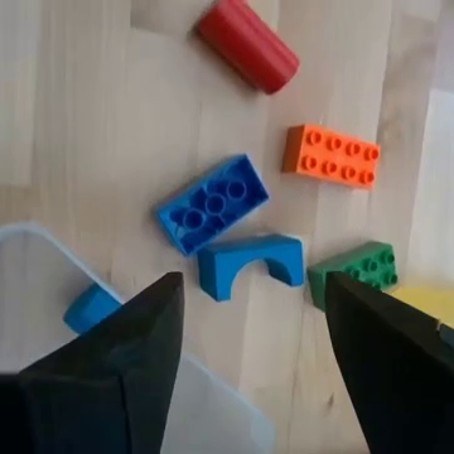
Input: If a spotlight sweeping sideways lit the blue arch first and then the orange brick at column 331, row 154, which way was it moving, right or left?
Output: Right.
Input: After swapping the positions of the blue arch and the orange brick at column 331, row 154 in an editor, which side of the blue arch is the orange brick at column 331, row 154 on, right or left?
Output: Left.
